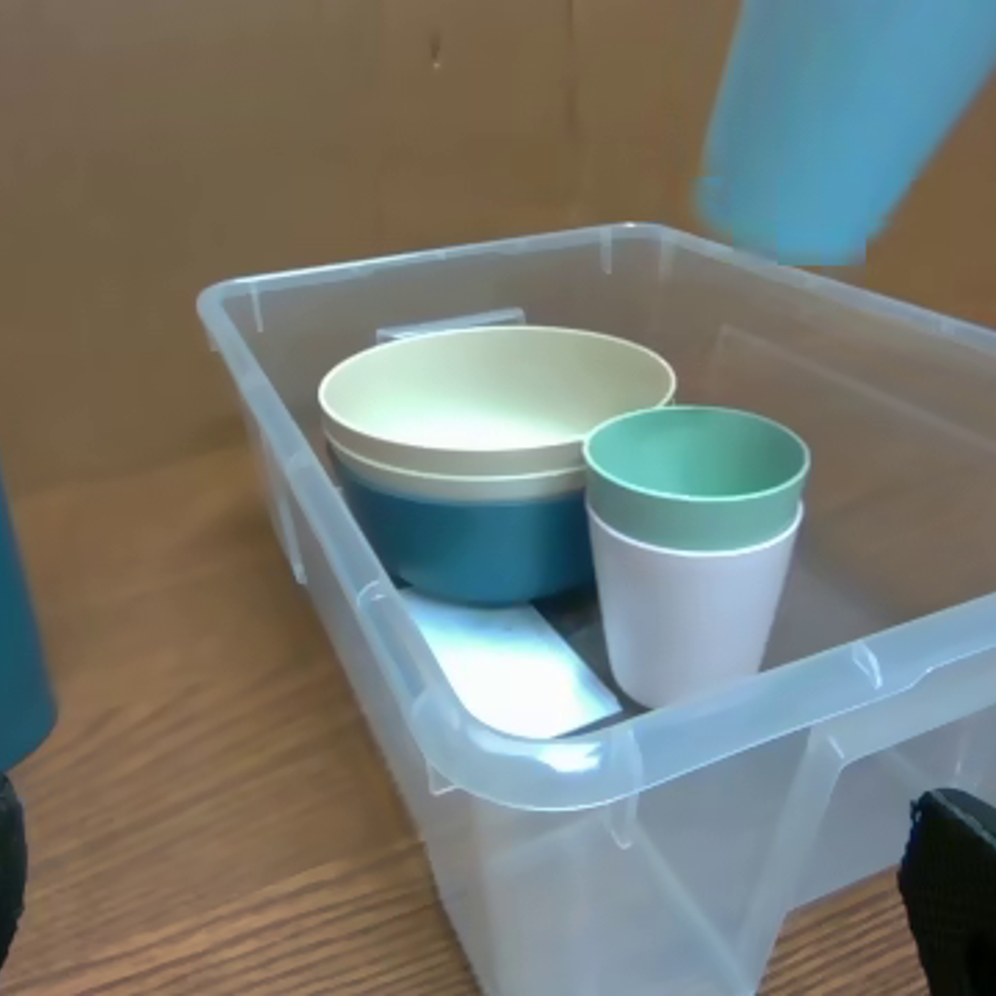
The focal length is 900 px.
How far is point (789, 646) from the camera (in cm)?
39.2
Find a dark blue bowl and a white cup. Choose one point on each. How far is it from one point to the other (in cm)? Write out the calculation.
Dark blue bowl: at (468, 540), depth ≈ 38.0 cm
White cup: at (693, 623), depth ≈ 30.9 cm
Difference in the image plane ≈ 8.1 cm
Depth difference = 38.0 - 30.9 = 7.1 cm
Total distance = √(difference in the image plane² + depth difference²) = √(8.1² + 7.1²) = 10.8 cm
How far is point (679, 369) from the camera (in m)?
0.533
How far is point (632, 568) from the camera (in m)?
0.305
